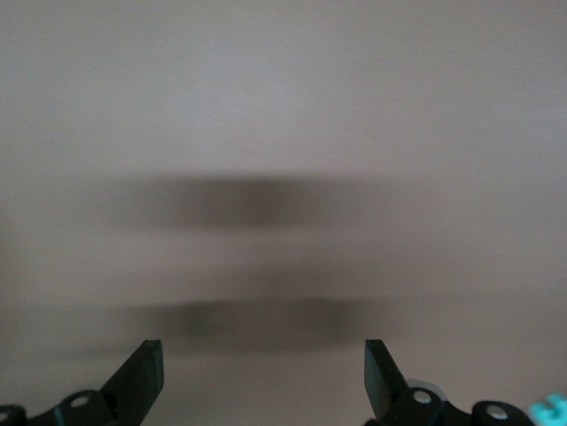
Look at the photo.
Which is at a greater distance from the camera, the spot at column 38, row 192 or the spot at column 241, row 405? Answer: the spot at column 241, row 405
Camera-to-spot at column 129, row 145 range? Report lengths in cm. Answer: 18.5 centimetres
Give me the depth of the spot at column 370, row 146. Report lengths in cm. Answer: 20.1 centimetres
